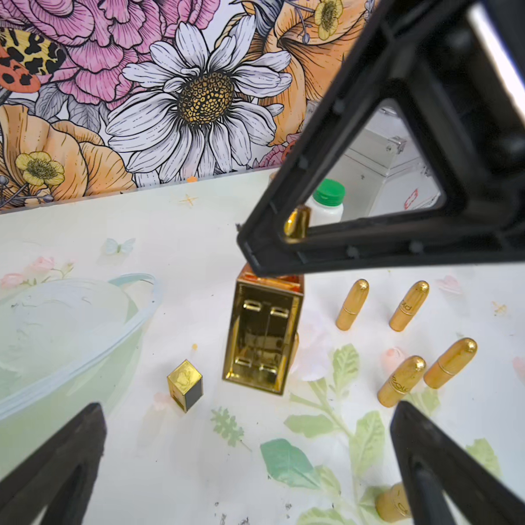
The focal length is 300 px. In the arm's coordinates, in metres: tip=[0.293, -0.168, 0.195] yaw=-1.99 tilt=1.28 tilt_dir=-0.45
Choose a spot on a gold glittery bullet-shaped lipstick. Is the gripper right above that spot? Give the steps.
Gold glittery bullet-shaped lipstick: at (414, 299)
Going straight down, the gripper lands at: (225, 516)
Error right in the picture ≈ 0.199 m
Error up in the picture ≈ 0.173 m
Picture right, in the arm's axes = (cos(yaw), sin(yaw)) = (cos(-1.99), sin(-1.99)) = (-0.407, -0.913)
Picture up, in the arm's axes = (-sin(yaw), cos(yaw)) = (0.913, -0.407)
Move = error right * picture right + error up * picture up = 0.199 * (-0.407, -0.913) + 0.173 * (0.913, -0.407) = (0.077, -0.252) m
Target = tip + move = (0.293, -0.168) + (0.077, -0.252) = (0.370, -0.420) m
Distance to move = sqrt(0.077^2 + (-0.252)^2) = 0.264 m
Lined up (within 0.02 m)? 0.264 >= 0.02, so no
